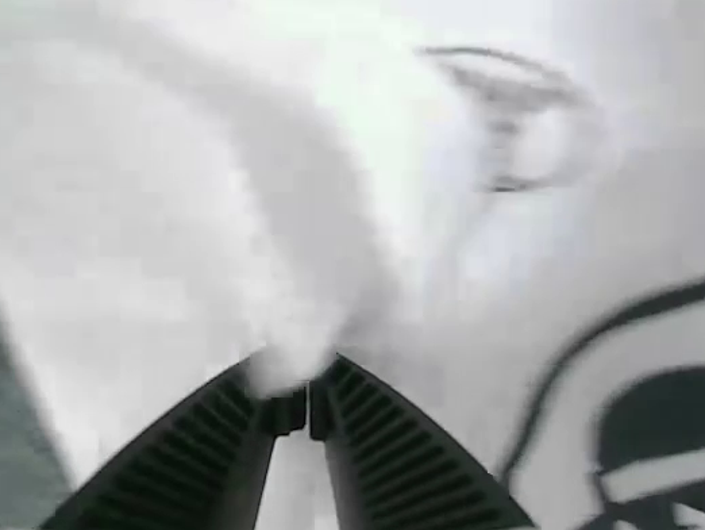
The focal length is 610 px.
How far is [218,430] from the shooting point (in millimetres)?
102

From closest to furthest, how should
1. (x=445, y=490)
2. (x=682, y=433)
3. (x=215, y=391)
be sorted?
(x=445, y=490) < (x=215, y=391) < (x=682, y=433)

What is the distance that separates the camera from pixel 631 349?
0.404ft

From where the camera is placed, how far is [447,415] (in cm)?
13.1

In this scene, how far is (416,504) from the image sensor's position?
3.44 inches

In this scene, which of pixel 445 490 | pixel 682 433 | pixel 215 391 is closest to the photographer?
pixel 445 490

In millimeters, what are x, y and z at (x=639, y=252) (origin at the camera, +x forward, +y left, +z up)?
(117, -55, 2)

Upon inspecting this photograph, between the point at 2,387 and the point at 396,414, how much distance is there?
0.085m

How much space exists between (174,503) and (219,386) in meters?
0.029

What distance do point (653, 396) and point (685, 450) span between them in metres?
0.021

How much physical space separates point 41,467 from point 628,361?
0.130 metres

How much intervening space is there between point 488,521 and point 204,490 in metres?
0.041

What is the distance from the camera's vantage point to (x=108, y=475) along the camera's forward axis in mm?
88

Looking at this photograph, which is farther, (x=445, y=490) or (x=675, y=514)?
(x=675, y=514)

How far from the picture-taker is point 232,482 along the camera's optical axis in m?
0.092

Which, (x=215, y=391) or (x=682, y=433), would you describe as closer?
(x=215, y=391)

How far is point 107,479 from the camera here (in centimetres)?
8.7

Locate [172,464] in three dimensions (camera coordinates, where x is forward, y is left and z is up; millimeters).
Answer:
(93, 27, -30)

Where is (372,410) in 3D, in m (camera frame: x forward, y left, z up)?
(0.108, -0.003, -0.026)

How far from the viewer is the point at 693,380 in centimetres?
12.8

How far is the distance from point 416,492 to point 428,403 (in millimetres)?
42

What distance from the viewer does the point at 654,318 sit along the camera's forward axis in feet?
0.396

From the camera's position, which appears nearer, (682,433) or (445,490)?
(445,490)
